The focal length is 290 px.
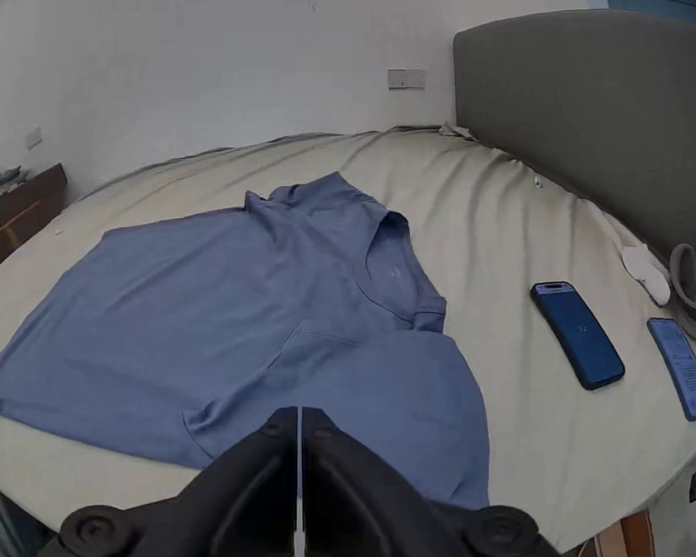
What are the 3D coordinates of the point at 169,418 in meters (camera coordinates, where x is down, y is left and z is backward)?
(0.123, 0.151, -0.200)

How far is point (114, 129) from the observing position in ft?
3.56

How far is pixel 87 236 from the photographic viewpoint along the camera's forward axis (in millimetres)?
572

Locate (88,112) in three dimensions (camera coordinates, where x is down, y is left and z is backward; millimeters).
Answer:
(-957, 1361, -980)

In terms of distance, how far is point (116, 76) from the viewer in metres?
0.92

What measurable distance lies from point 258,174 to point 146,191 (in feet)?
1.47

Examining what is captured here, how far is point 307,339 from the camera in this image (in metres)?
0.27

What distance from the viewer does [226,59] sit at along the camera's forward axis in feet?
3.35

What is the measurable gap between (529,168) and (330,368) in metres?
0.89

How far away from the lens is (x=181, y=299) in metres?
0.34

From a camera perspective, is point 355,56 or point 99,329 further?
point 355,56

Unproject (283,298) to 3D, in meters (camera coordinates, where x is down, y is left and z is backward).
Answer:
(0.023, 0.075, -0.333)

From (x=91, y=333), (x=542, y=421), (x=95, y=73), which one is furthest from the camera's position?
(x=95, y=73)

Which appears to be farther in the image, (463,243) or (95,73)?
(95,73)

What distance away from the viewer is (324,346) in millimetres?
271

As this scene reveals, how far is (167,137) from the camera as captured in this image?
118.7cm

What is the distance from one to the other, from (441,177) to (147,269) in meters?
0.66

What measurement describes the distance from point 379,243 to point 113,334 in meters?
0.38

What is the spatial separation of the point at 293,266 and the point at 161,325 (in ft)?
0.62

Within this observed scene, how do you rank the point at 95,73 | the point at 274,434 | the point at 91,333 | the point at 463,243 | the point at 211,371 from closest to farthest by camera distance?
the point at 274,434
the point at 211,371
the point at 91,333
the point at 463,243
the point at 95,73

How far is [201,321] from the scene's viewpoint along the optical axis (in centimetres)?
30.8

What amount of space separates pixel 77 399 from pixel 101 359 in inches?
2.39

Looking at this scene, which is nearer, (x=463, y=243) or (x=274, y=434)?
(x=274, y=434)
